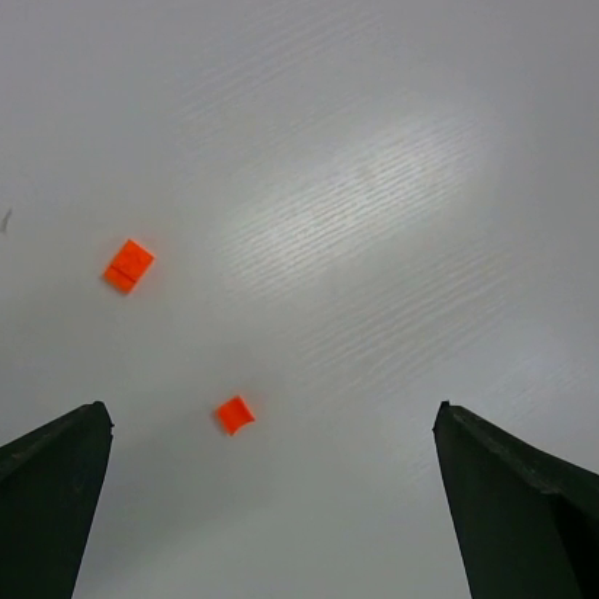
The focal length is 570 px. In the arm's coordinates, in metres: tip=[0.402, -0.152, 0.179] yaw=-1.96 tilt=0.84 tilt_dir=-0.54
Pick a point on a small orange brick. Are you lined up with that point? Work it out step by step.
Small orange brick: pixel (234, 415)
Spot straight below the gripper: (232, 369)
Error right in the image ~ 0.001 m
Error up in the image ~ -0.026 m
Image right, in the arm's axes = (cos(yaw), sin(yaw)) = (cos(-1.96), sin(-1.96)) = (-0.379, -0.925)
Image up, in the arm's axes = (-sin(yaw), cos(yaw)) = (0.925, -0.379)
Move = error right * image right + error up * image up = 0.001 * (-0.379, -0.925) + (-0.026) * (0.925, -0.379) = (-0.024, 0.009) m
Target = tip + move = (0.402, -0.152) + (-0.024, 0.009) = (0.378, -0.143) m
Distance to move = sqrt((-0.024)**2 + 0.009**2) = 0.026 m
Lined up (within 0.02 m)? 0.026 >= 0.02, so no
